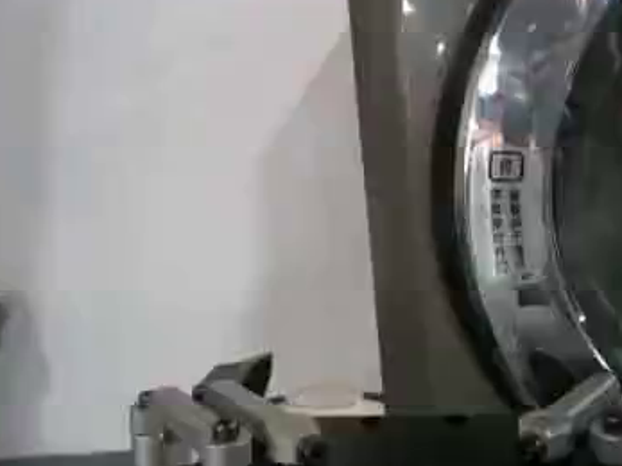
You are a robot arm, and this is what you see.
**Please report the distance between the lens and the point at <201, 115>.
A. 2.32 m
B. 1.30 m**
B.

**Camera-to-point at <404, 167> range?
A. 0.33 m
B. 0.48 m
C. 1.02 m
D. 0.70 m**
B.

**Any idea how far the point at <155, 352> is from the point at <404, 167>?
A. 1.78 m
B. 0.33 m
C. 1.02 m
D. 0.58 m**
C.

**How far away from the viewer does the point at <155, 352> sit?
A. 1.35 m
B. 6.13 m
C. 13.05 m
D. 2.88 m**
A.

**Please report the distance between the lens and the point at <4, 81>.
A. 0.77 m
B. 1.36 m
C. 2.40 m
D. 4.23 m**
B.

